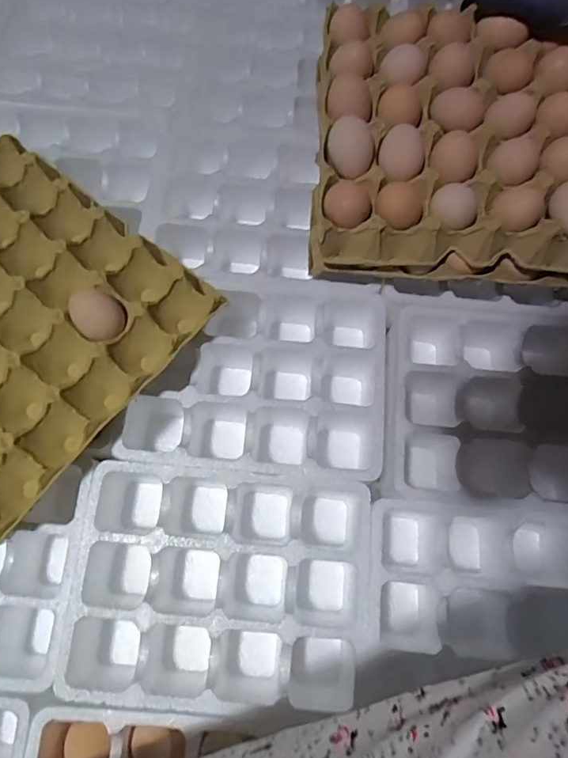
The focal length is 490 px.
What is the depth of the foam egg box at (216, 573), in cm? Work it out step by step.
Opposite edges: (70, 588), (368, 588)
True span: about 26.8 cm
Span in the image = 368 - 70 = 298 px
Distance = focal length * true span / span in the image = 490 * 26.8 / 298 = 44.1 cm
